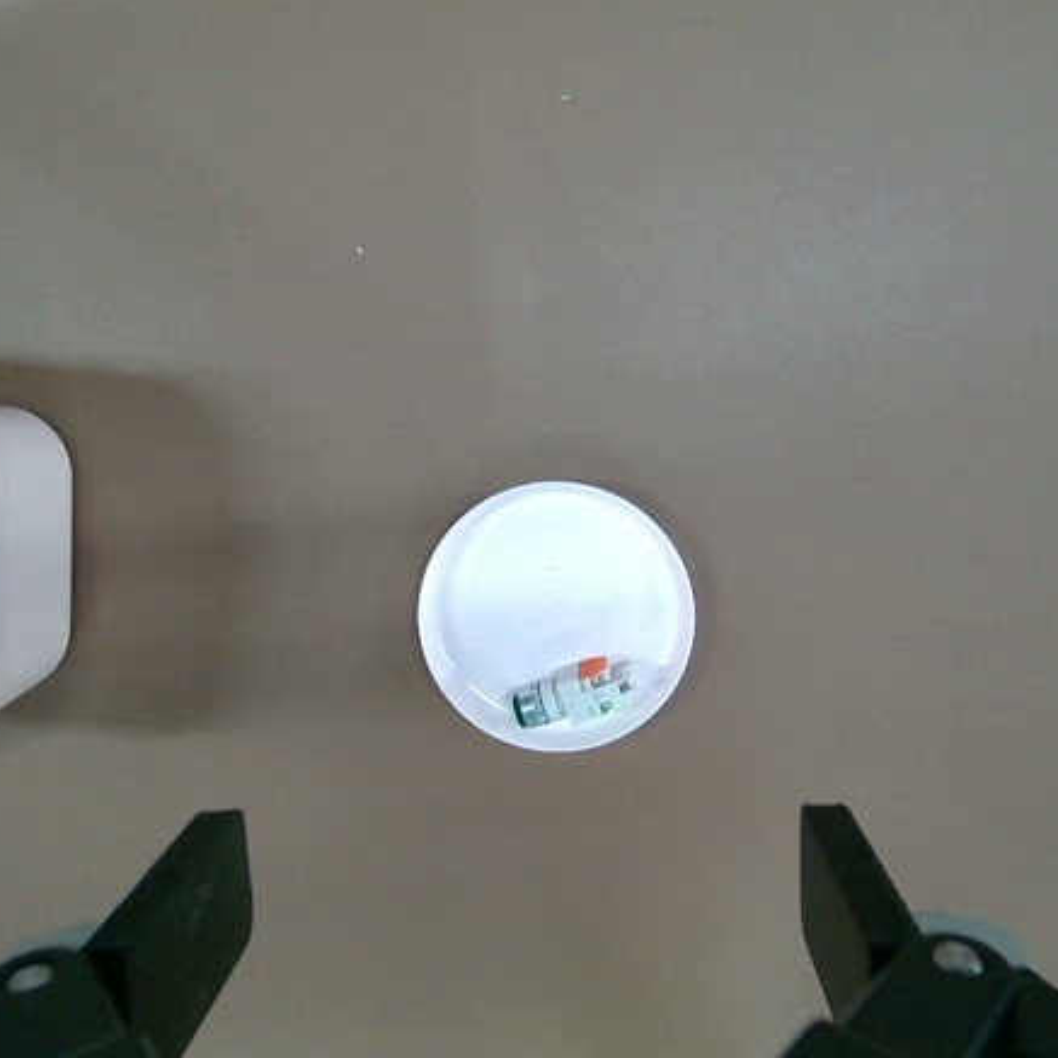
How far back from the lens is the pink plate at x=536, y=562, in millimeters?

633 millimeters

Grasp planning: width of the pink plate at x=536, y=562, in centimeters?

18.6 centimeters

